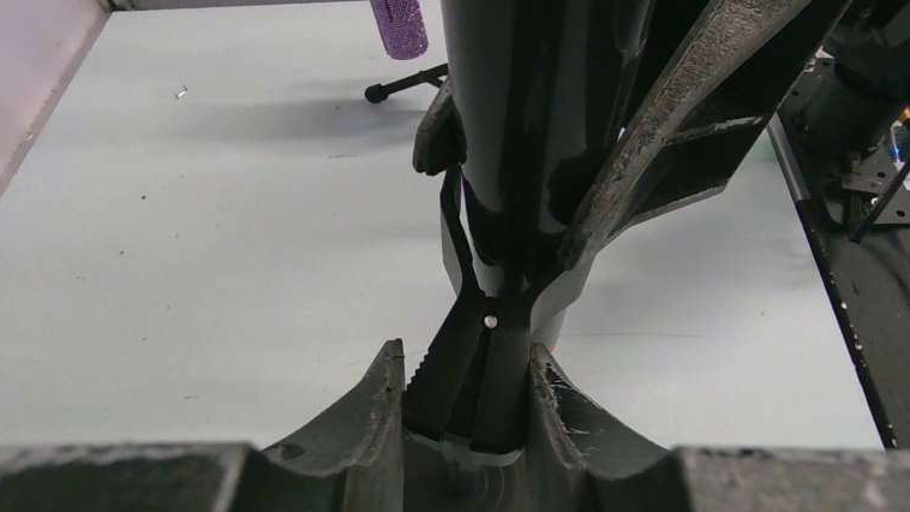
Verify: TCP axis passes within 4 cm of the glittery purple microphone. Answer in JSON.
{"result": false}
